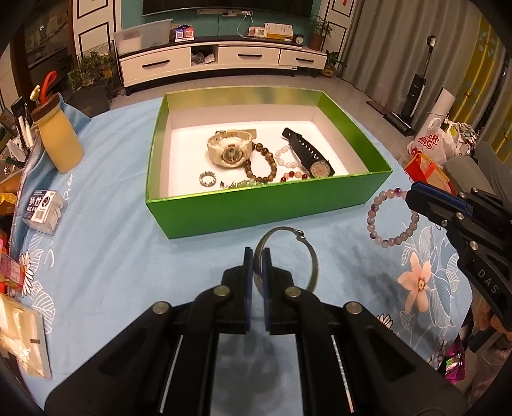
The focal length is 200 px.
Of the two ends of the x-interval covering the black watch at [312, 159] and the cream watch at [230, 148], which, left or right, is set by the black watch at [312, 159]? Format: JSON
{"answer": "right"}
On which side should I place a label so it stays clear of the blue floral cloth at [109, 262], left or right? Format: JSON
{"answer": "right"}
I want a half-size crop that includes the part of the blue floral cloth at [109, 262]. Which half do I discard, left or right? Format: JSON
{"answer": "right"}
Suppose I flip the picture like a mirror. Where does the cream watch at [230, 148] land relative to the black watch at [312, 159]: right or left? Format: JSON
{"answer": "right"}
